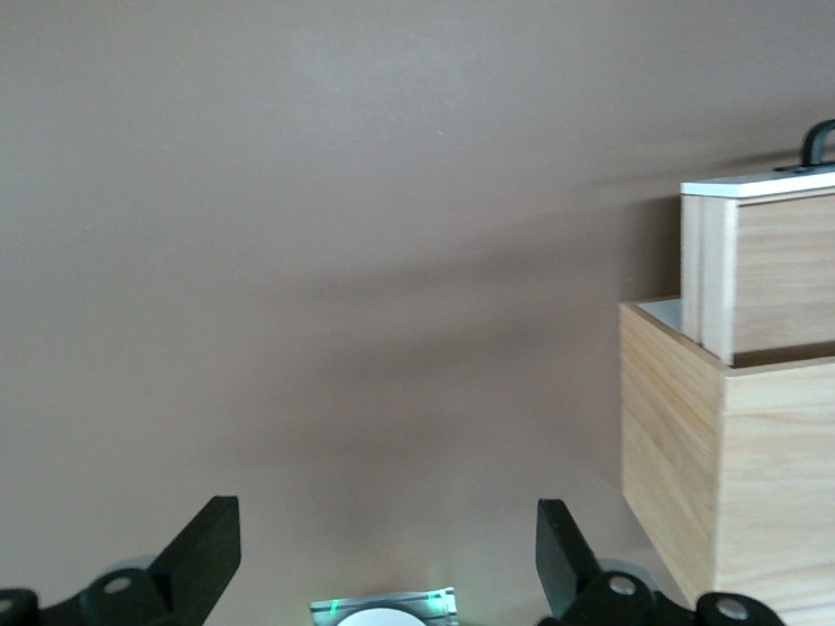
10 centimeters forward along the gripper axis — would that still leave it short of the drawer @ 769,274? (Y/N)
Y.
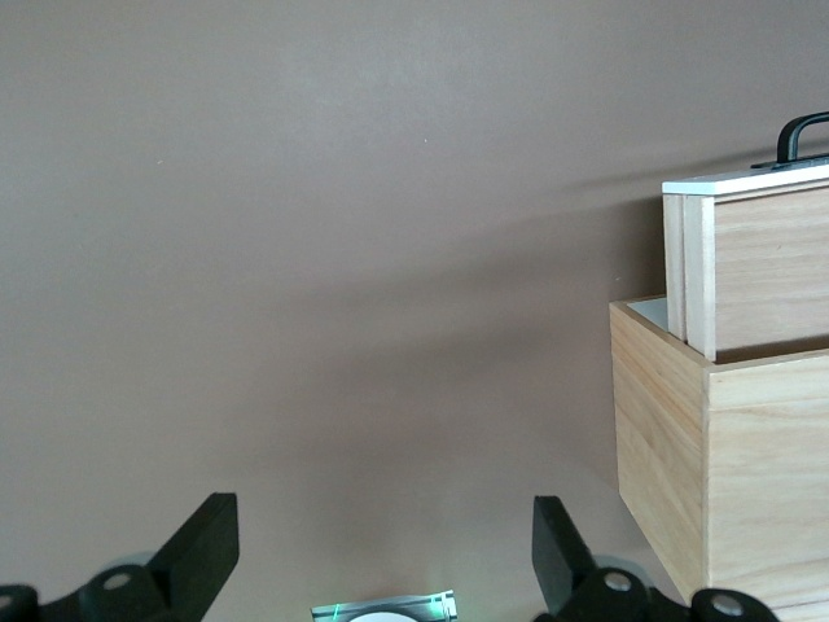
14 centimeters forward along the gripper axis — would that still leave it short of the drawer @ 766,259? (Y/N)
Y.
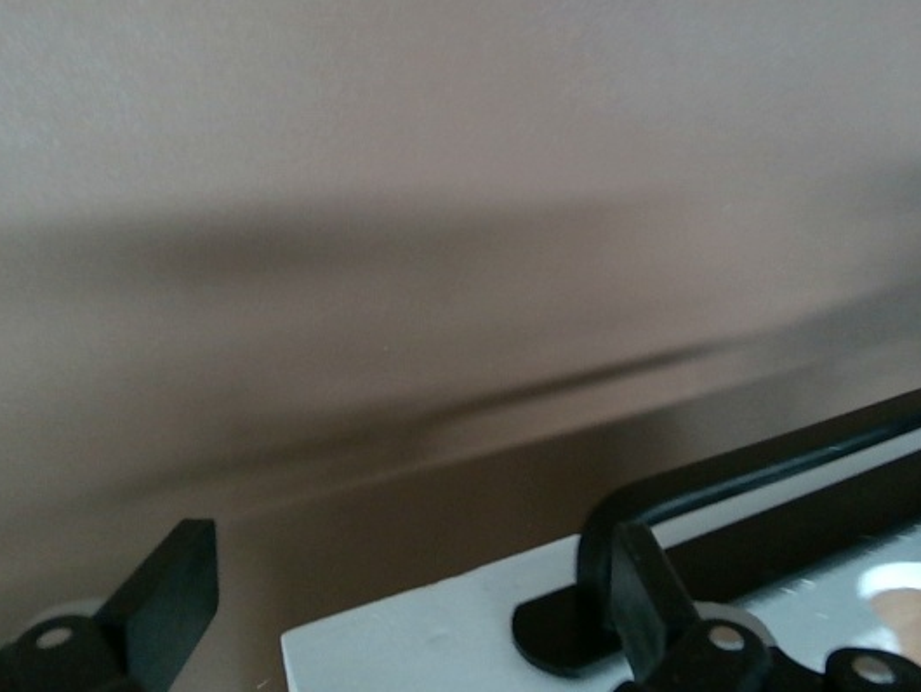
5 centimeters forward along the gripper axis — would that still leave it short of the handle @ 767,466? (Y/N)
N.
